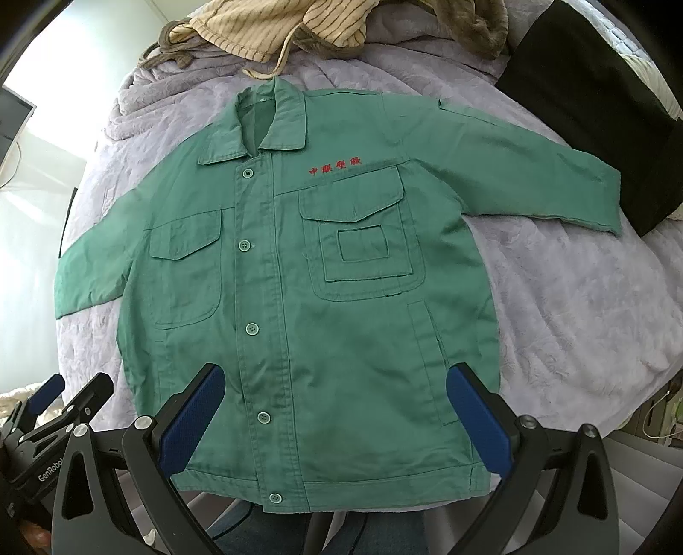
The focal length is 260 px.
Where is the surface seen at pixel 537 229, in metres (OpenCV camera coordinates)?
(0.258, -0.076, 0.261)

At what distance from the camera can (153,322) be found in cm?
31.1

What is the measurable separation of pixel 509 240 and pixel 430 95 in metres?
0.25

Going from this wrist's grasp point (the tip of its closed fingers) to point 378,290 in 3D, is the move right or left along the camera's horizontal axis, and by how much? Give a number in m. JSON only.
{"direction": "right", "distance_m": 0.042}

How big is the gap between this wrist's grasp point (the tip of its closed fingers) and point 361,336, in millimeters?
140

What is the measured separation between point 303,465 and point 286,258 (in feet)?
0.77

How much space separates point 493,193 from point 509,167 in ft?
0.21

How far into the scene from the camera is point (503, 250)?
0.26 m

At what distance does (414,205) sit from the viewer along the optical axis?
282 mm

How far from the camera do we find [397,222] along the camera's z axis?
0.926ft

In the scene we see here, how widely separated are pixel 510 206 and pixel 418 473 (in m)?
0.33

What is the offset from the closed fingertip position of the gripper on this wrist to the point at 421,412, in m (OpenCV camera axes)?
(0.083, 0.088, 0.105)

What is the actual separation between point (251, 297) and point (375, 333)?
14.3 cm

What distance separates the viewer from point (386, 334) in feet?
0.86

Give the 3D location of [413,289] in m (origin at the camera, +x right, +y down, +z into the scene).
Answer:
(0.080, 0.002, 0.266)

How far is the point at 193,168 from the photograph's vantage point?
13.71 inches

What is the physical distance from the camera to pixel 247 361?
279 millimetres

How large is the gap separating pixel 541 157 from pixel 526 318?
25.1 centimetres

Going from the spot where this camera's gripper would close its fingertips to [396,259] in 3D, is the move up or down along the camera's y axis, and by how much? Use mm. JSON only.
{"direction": "up", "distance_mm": 67}

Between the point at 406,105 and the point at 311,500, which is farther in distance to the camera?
the point at 406,105

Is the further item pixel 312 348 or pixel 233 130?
pixel 233 130

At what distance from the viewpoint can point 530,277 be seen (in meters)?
0.25

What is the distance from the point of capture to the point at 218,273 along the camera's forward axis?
299mm

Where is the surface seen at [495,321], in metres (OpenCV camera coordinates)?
(0.170, 0.036, 0.245)
